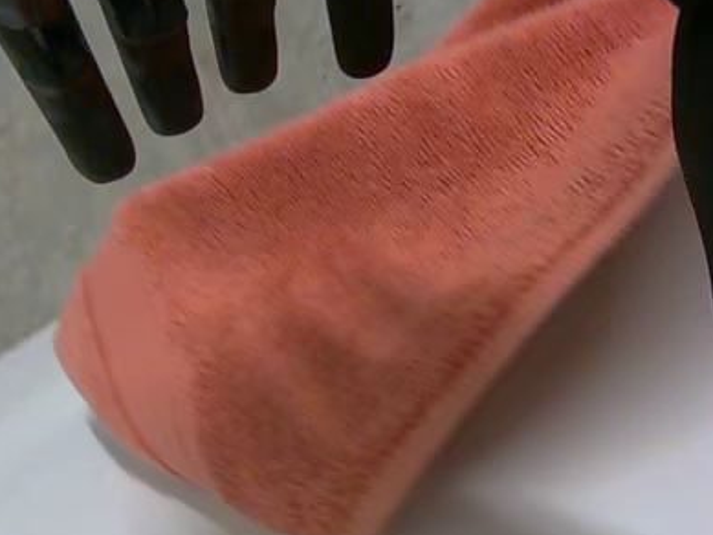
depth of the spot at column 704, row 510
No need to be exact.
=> About 6 inches.
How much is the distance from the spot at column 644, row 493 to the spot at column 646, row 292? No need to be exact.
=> About 3 inches.
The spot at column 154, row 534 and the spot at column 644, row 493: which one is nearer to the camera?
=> The spot at column 644, row 493.
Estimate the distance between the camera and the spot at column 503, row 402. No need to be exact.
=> About 8 inches.
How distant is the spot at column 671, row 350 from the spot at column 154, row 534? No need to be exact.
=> About 7 inches.
